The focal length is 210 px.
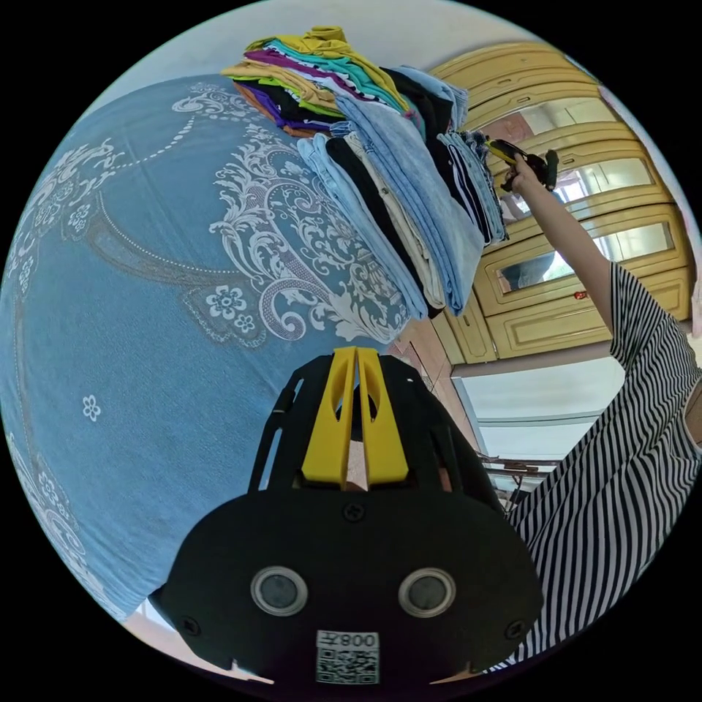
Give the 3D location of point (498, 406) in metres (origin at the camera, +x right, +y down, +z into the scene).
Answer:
(1.222, 0.417, 1.443)

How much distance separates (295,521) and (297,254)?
258 millimetres

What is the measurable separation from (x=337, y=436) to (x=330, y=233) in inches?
11.27

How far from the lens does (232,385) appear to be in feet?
0.557

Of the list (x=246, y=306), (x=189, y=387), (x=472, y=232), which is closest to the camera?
(x=189, y=387)

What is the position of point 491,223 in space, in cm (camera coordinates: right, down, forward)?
(40.5, -39.2, 44.3)

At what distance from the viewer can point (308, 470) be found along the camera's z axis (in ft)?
0.205

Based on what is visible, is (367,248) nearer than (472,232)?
Yes

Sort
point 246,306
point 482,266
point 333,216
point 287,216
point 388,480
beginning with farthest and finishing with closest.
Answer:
point 482,266, point 333,216, point 287,216, point 246,306, point 388,480

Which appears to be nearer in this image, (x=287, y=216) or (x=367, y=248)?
(x=287, y=216)

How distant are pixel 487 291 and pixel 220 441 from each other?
144.5cm

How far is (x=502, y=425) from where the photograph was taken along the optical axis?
151.2 cm

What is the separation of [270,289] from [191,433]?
16.2 cm

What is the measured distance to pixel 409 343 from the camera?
1339mm

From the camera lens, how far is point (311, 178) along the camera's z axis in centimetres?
26.1

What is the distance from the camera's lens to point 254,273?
7.69 inches

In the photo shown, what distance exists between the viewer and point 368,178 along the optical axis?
0.236m

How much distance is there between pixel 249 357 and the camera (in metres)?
0.183

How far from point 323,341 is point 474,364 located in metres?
1.654

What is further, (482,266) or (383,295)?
(482,266)

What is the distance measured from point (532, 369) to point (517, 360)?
0.168 m

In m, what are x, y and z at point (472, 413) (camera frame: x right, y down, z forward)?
(1.125, 0.530, 1.710)

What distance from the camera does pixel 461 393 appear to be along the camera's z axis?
164.3 centimetres
